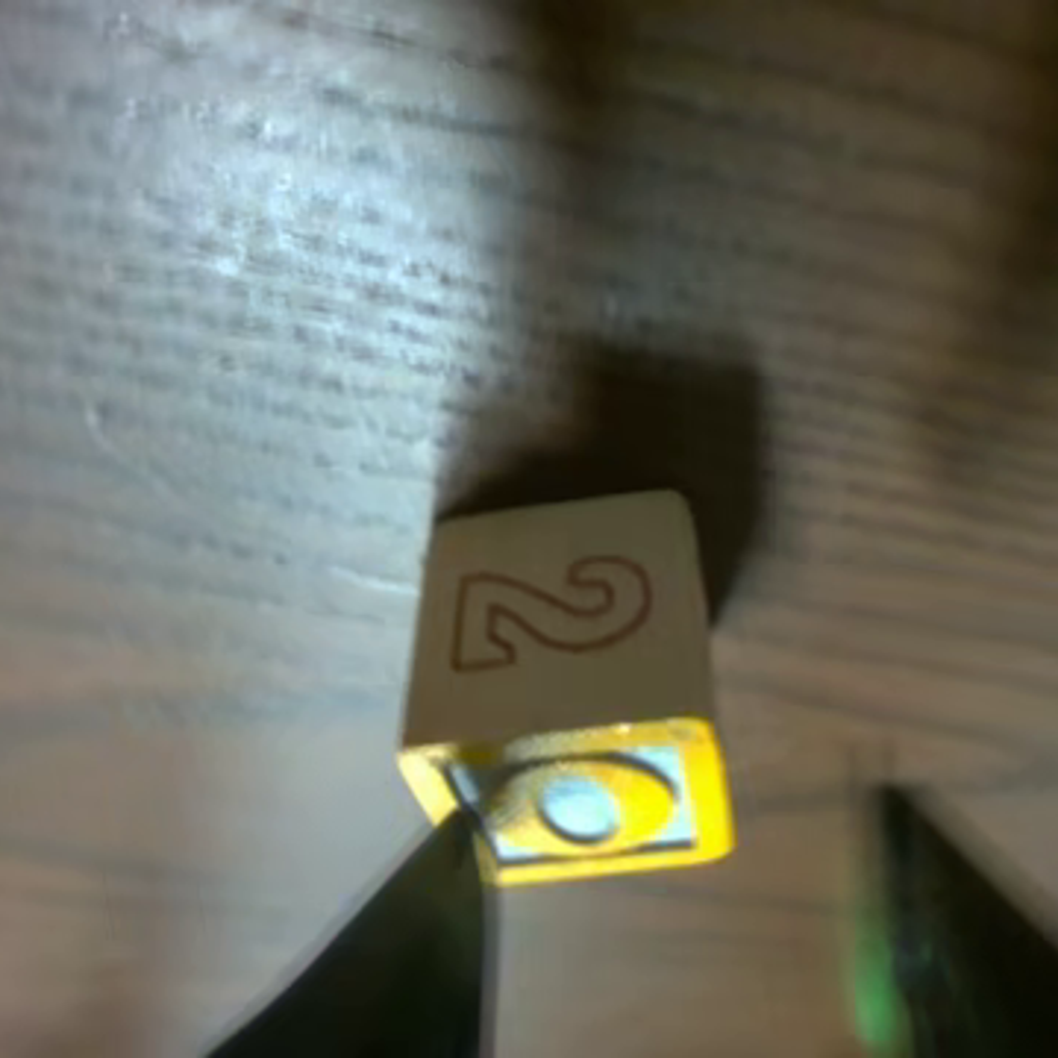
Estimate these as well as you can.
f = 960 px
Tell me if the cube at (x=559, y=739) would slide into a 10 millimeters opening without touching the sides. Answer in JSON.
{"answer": false}
